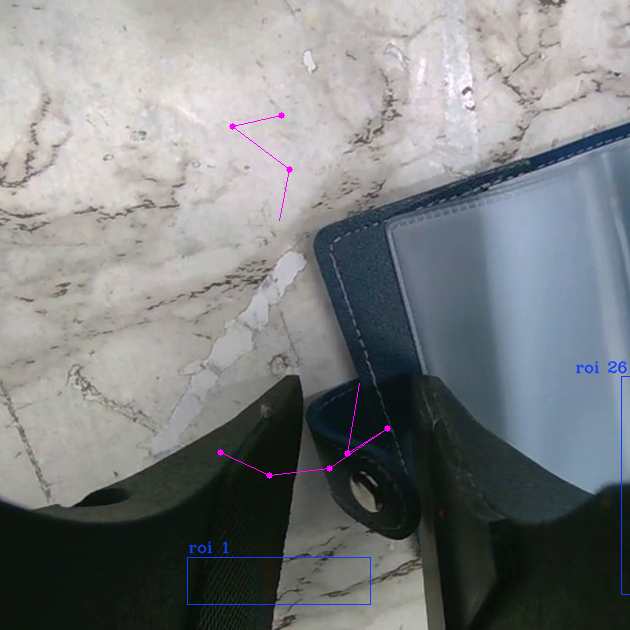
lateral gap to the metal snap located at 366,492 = right by 0.3 cm
